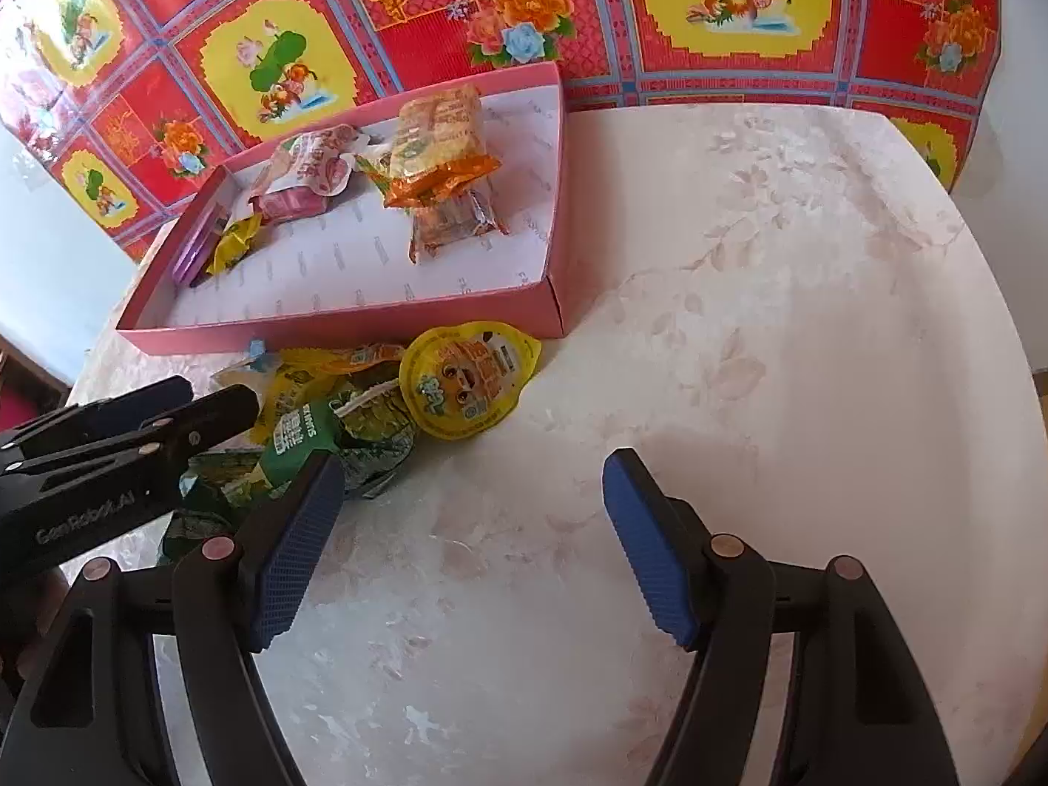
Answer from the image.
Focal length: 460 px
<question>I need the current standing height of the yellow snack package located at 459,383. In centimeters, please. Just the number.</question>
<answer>2.6</answer>
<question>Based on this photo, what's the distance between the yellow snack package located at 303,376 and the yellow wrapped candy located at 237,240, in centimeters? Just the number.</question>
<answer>13.6</answer>
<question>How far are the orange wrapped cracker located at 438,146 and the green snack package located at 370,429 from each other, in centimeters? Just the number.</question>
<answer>11.5</answer>
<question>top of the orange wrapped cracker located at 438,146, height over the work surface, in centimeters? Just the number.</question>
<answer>5.0</answer>
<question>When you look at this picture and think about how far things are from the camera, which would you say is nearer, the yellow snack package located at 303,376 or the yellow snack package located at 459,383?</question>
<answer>yellow snack package located at 459,383</answer>
